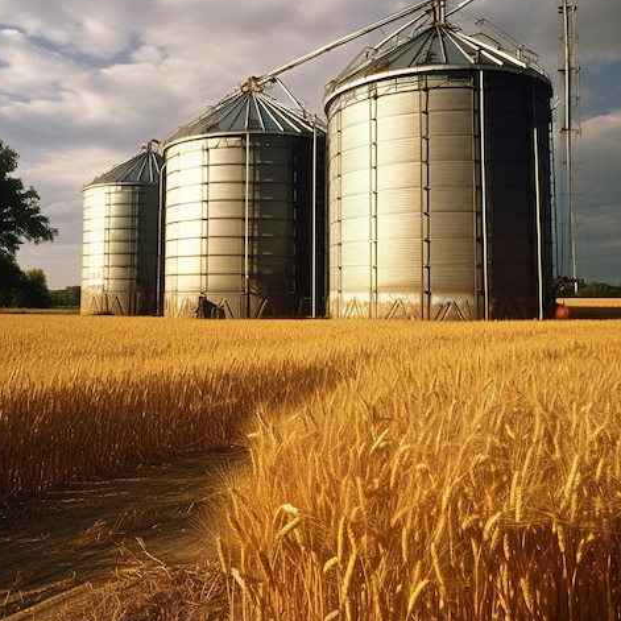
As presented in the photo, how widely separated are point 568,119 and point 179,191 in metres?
20.1

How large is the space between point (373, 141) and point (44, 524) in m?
23.0

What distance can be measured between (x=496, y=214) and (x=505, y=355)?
16.2 metres

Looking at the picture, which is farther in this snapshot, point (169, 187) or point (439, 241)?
point (169, 187)

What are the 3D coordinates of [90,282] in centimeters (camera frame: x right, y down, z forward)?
(-1575, -200, 3958)

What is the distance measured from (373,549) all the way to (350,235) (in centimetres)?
2419

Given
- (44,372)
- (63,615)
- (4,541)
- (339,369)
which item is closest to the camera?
(63,615)

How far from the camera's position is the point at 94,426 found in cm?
575

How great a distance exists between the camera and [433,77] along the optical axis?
946 inches

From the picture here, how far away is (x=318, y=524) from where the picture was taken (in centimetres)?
190

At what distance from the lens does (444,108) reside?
2386cm

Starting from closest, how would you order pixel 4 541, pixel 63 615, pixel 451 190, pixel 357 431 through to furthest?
1. pixel 357 431
2. pixel 63 615
3. pixel 4 541
4. pixel 451 190

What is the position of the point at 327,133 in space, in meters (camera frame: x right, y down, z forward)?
(0.91, -9.49, 30.13)

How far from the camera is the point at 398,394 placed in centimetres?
348

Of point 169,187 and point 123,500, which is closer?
point 123,500

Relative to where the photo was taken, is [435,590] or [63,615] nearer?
[435,590]

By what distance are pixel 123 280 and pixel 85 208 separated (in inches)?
284

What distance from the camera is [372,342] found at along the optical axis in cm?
1175

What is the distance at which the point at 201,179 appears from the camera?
99.3 ft

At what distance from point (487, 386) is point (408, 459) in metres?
1.65

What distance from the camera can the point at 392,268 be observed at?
23.9 metres

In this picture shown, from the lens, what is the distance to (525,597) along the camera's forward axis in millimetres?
1816

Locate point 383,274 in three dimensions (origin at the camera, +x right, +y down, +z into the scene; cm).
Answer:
(304, -153, 2416)
